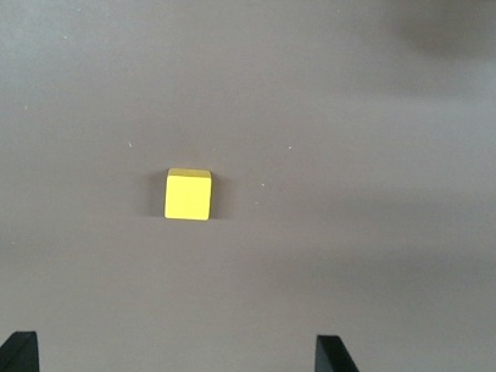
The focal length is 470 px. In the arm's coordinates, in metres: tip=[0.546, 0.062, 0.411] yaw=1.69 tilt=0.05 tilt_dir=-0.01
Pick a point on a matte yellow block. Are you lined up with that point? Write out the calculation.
Matte yellow block: pixel (189, 186)
Going straight down, the gripper lands at: (201, 172)
Error right in the image ≈ -0.013 m
Error up in the image ≈ -0.011 m
Image right, in the arm's axes = (cos(yaw), sin(yaw)) = (cos(1.69), sin(1.69)) = (-0.119, 0.993)
Image up, in the arm's axes = (-sin(yaw), cos(yaw)) = (-0.993, -0.119)
Move = error right × image right + error up × image up = -0.013 × (-0.119, 0.993) + (-0.011) × (-0.993, -0.119) = (0.012, -0.012) m
New position = tip + move = (0.546, 0.062) + (0.012, -0.012) = (0.558, 0.050) m
Length of the move = √(0.012² + (-0.012)²) = 0.017 m
Lined up (within 0.02 m)? 0.017 < 0.02, so yes
